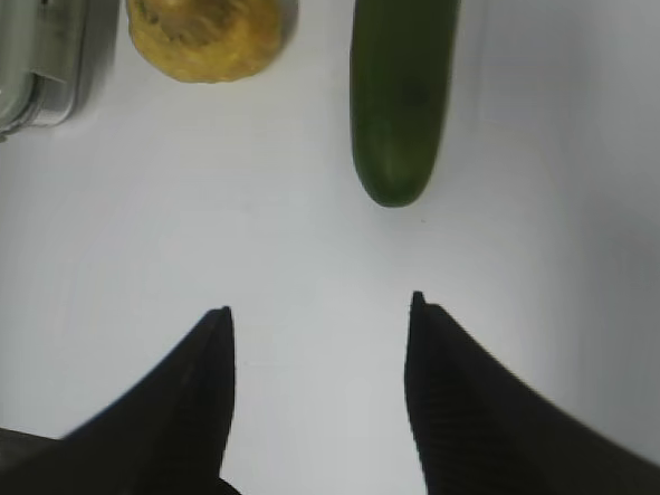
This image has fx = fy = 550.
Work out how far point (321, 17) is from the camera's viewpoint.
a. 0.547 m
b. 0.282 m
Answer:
b. 0.282 m
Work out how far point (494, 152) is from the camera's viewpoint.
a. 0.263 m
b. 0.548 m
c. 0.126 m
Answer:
a. 0.263 m
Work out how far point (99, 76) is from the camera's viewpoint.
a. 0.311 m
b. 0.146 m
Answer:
a. 0.311 m
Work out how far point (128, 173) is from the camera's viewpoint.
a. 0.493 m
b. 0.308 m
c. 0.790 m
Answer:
b. 0.308 m
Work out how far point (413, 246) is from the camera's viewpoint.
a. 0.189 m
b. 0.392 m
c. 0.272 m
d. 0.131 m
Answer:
c. 0.272 m
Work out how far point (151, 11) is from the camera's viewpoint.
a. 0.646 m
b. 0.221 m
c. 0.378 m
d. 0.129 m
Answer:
b. 0.221 m
